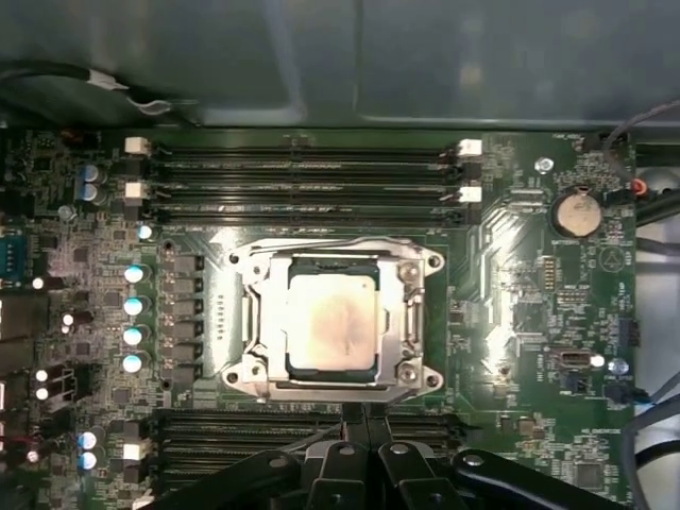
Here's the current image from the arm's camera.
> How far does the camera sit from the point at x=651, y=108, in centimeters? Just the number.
17.5
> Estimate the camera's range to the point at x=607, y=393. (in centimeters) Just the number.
19.5
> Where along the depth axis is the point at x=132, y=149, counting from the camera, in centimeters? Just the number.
18.3
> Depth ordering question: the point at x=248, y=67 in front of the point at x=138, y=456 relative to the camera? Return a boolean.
True
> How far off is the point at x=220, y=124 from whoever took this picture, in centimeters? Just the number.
20.1
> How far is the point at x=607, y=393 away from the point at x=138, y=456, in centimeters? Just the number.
21.4
